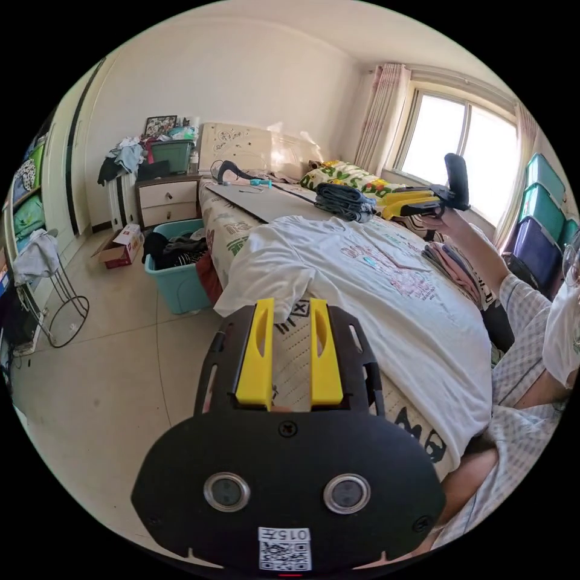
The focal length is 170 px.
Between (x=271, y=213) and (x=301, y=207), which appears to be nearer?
(x=271, y=213)

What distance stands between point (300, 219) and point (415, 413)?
640 mm

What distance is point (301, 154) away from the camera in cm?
223.5

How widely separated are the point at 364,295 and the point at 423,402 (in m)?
0.220

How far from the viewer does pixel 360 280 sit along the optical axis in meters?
0.365

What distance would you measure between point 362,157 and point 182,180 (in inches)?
103.98

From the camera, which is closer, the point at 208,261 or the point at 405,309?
the point at 405,309

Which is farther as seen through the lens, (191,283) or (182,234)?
(182,234)

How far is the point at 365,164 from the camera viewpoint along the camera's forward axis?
82.71 inches

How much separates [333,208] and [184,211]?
156.1 cm

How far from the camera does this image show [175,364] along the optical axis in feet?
2.196

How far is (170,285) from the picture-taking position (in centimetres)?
70.7

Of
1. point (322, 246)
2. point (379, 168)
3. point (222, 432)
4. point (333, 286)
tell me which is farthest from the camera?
point (379, 168)

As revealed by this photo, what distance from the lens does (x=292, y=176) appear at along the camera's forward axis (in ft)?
7.802

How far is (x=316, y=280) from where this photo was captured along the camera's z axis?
31.9 centimetres

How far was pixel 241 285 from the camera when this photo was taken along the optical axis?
0.349 meters

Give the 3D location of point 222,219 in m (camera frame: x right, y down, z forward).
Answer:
(-0.276, -0.302, 0.607)

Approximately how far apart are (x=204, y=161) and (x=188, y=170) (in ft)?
0.908

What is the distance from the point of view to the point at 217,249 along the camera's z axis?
19.96 inches

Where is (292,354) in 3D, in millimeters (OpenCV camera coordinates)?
(1, 89, 247)

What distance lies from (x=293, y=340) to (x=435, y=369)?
0.246 metres

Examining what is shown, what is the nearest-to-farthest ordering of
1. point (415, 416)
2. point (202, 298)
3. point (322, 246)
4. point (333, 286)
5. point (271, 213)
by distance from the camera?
point (415, 416) → point (333, 286) → point (322, 246) → point (271, 213) → point (202, 298)

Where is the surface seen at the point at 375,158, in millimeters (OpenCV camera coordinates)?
(1294, -2107, 1912)
